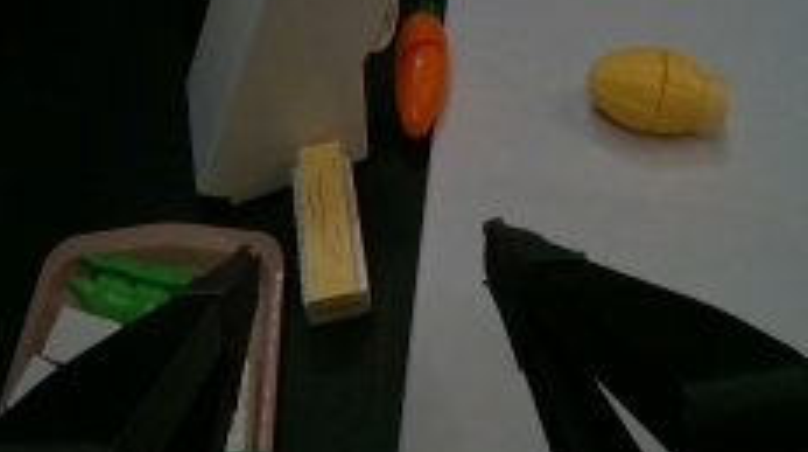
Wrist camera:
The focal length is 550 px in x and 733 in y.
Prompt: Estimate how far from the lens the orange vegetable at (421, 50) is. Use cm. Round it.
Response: 35

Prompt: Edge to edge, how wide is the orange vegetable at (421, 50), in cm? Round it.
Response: 3

